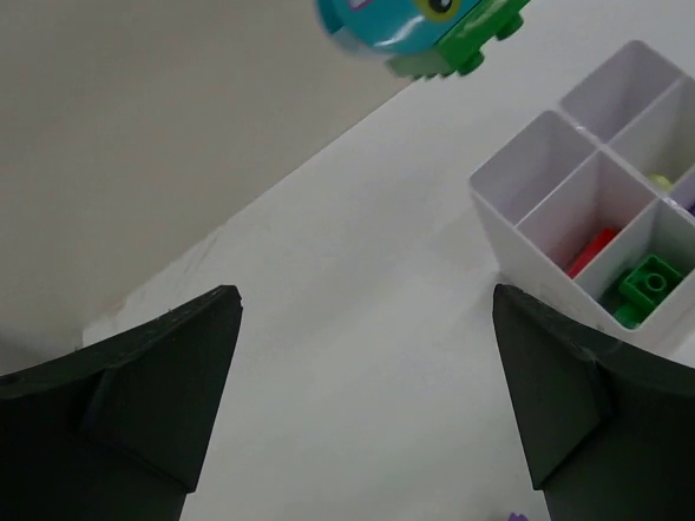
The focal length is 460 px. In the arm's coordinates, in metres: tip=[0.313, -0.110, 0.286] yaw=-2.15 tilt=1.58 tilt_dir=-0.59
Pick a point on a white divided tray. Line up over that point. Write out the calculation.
White divided tray: at (570, 179)
Going straight down, the gripper lands at: (510, 481)
Offset right in the picture ~ 0.097 m
Offset up in the picture ~ 0.173 m
Picture right, in the arm's axes = (cos(yaw), sin(yaw)) = (cos(-2.15), sin(-2.15)) = (-0.547, -0.837)
Picture up, in the arm's axes = (-sin(yaw), cos(yaw)) = (0.837, -0.547)
Move = offset right * picture right + offset up * picture up = 0.097 * (-0.547, -0.837) + 0.173 * (0.837, -0.547) = (0.092, -0.176) m
Target = tip + move = (0.313, -0.110) + (0.092, -0.176) = (0.405, -0.286) m
Distance to move = sqrt(0.092**2 + (-0.176)**2) = 0.199 m
Lined up before moving (within 0.02 m)? 0.199 >= 0.02, so no
